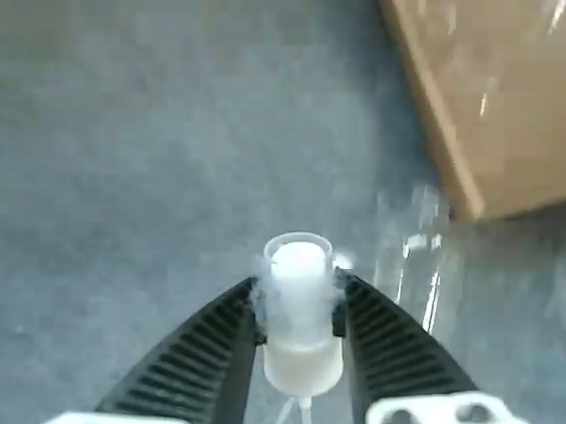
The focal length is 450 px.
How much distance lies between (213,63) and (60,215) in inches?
4.91

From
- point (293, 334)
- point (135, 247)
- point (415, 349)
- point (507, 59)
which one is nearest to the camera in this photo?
point (415, 349)

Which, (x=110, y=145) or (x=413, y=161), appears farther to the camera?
(x=110, y=145)

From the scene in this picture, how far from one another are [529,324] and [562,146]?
0.296 ft

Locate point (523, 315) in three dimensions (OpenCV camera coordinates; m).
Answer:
(0.120, 0.052, 0.223)

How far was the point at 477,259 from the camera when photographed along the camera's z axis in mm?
228

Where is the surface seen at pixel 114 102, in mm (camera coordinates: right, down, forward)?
(-96, -63, 264)

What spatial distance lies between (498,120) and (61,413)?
0.943 ft

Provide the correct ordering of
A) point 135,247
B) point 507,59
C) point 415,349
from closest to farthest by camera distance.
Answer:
1. point 415,349
2. point 507,59
3. point 135,247

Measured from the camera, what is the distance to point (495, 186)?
22.8 centimetres

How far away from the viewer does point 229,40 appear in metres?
0.254

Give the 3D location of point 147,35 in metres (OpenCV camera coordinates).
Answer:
(-0.077, -0.100, 0.262)

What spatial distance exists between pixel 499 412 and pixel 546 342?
0.175m

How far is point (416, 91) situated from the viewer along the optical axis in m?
0.220

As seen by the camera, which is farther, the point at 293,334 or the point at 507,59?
the point at 507,59

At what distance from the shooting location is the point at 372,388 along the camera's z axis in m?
0.085

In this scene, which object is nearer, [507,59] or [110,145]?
[507,59]

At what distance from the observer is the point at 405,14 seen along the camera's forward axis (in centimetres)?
19.8

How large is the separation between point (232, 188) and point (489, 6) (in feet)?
0.534

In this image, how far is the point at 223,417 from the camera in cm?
8.9

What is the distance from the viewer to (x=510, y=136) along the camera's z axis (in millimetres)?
227

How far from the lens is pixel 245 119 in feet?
0.824

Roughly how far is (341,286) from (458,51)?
16.7 cm
